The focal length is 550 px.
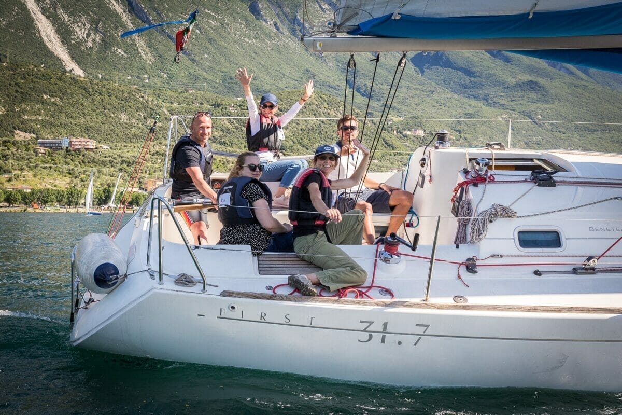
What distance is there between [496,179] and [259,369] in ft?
7.47

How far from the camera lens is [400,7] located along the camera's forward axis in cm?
389

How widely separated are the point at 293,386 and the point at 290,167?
2.57m

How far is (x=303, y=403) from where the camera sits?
132 inches

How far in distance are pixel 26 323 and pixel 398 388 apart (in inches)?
130

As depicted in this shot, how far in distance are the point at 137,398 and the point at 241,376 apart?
2.12 feet

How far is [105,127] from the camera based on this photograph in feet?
249

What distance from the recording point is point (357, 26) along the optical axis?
13.2ft

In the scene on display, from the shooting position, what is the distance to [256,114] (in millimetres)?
5723

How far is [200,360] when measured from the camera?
3504 millimetres

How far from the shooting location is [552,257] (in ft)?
12.8

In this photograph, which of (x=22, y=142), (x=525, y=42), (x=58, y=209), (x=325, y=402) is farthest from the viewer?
(x=22, y=142)

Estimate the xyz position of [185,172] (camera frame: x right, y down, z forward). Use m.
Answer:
(-1.05, -0.29, 4.65)

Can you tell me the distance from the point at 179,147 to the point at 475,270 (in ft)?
8.21

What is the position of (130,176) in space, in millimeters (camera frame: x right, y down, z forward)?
(-1842, -320, 5641)

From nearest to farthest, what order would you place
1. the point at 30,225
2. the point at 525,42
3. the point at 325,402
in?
the point at 325,402
the point at 525,42
the point at 30,225

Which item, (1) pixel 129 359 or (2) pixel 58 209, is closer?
(1) pixel 129 359

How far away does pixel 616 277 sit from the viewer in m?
3.74

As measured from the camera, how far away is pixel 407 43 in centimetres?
394

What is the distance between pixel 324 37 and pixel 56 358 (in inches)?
119

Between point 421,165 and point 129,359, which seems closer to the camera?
point 129,359

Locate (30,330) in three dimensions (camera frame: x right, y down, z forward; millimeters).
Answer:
(-2337, 1021, 4605)

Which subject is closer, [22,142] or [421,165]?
[421,165]
